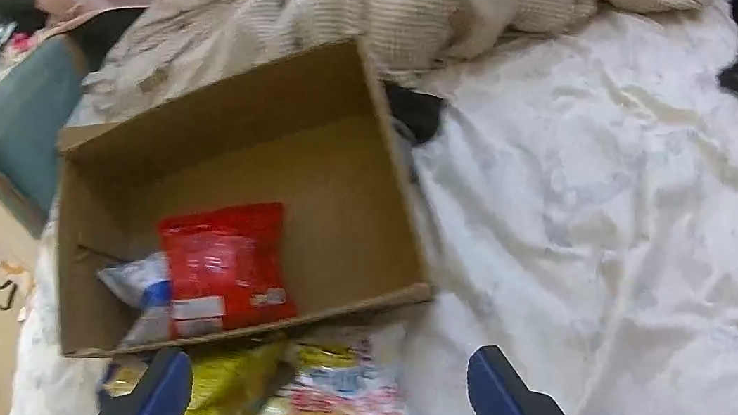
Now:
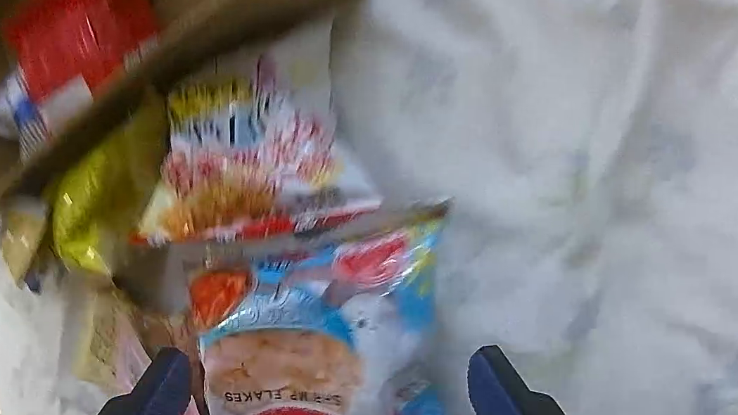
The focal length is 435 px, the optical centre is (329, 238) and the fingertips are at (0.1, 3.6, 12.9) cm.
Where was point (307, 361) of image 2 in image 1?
out of view
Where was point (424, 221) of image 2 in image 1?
out of view
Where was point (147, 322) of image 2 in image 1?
out of view
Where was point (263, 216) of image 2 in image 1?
out of view
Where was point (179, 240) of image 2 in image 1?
out of view
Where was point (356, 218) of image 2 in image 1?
out of view
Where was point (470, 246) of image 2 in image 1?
out of view
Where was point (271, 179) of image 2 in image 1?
out of view
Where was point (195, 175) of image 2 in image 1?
[309, 404]
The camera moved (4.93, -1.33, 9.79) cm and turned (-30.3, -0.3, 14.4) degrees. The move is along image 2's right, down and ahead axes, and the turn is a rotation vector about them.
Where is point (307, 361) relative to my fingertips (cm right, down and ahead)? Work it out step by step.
In image 1: out of view, so can't triangulate
Depth by eye: about 14.0 cm
Right of the camera: about -0.8 cm
Down from the camera: about 4.1 cm
Offset = (right, down, depth) - fingertips = (-0.8, 4.1, 14.0) - (0.1, 3.6, 12.9) = (-0.9, 0.5, 1.1) cm
Would the fingertips close on that exact spot? maybe
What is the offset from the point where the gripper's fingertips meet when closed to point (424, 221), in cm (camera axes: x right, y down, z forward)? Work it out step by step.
In image 1: out of view, so can't triangulate
Depth by eye: about 15.7 cm
Right of the camera = (x - centre x) * depth / focal length = (424 - 329) * 15.7 / 435 = 3.4 cm
Down from the camera = (y - centre y) * depth / focal length = (221 - 238) * 15.7 / 435 = -0.6 cm
Offset = (right, down, depth) - fingertips = (3.4, -0.6, 15.7) - (0.1, 3.6, 12.9) = (3.3, -4.2, 2.8) cm
Would the fingertips close on that exact spot? no
